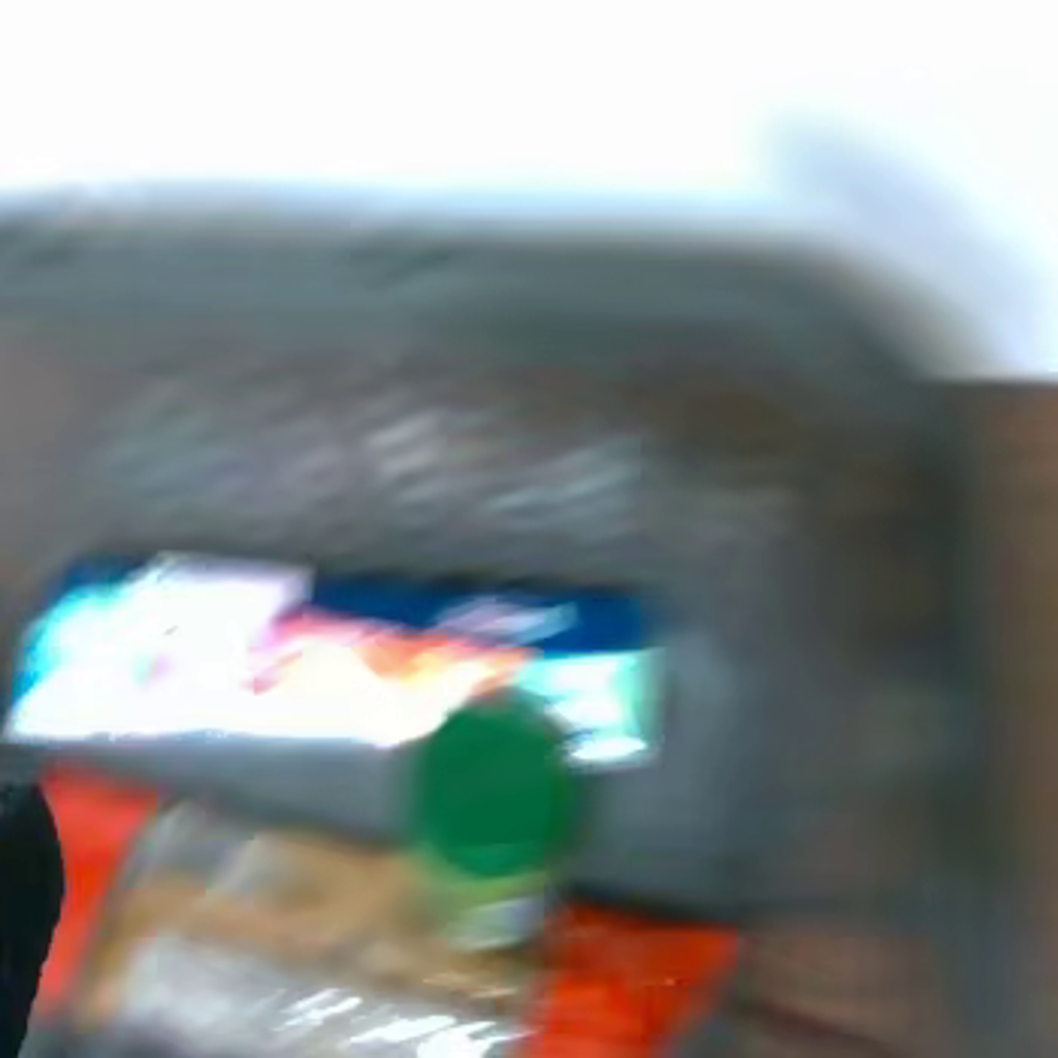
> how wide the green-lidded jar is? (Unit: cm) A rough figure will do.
6
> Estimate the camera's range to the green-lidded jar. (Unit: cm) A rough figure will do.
38
